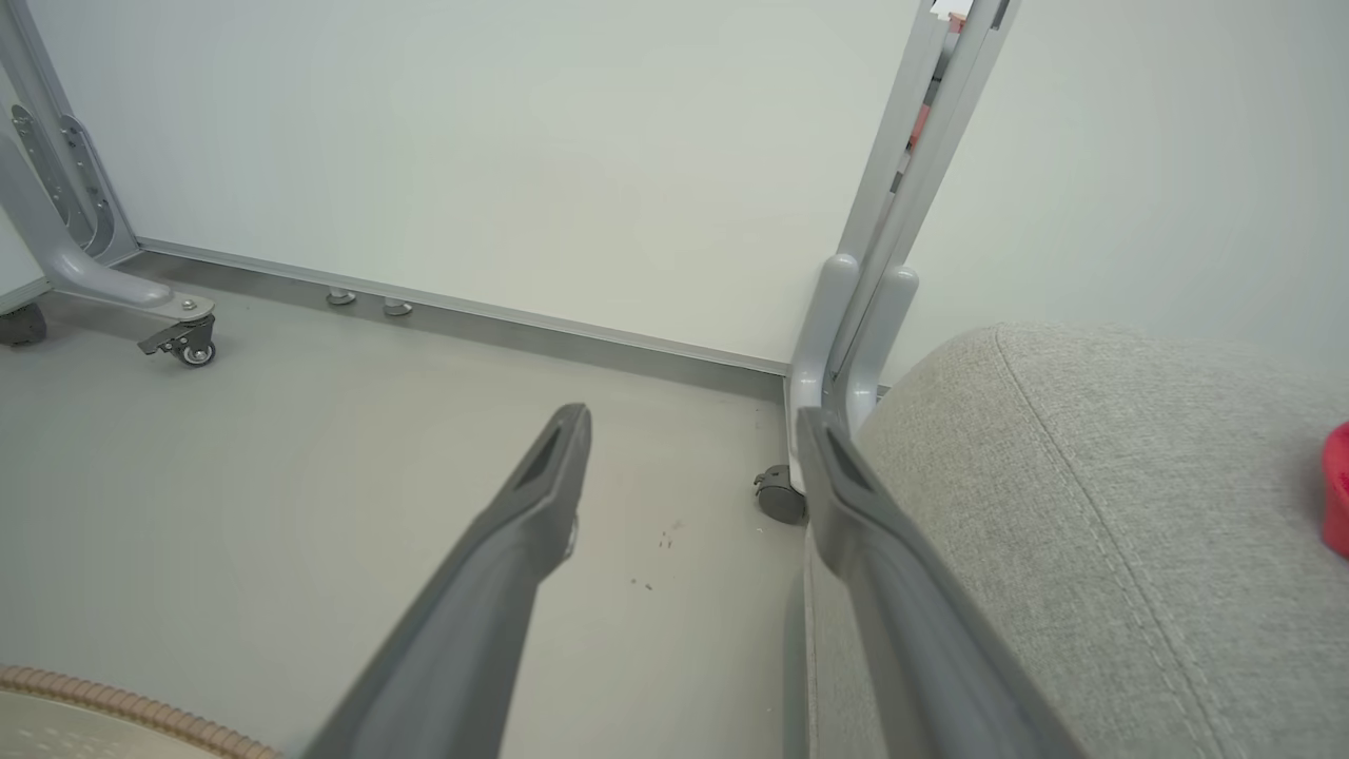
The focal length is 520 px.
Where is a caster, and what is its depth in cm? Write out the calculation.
Location: (779, 497)
Edges: (764, 471), (792, 525)
Span in pixels = √((792 − 764)² + (525 − 471)²) = 61 px
Actual span ≈ 6.5 cm
Distance from the camera = focal length × actual span / span in pixels = 520 × 6.5 / 61 = 55.4 cm
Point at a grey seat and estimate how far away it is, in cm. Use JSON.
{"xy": [1106, 506], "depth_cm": 18.1}
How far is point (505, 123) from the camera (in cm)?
53.6
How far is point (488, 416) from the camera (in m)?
0.621
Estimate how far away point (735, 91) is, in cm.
48.9
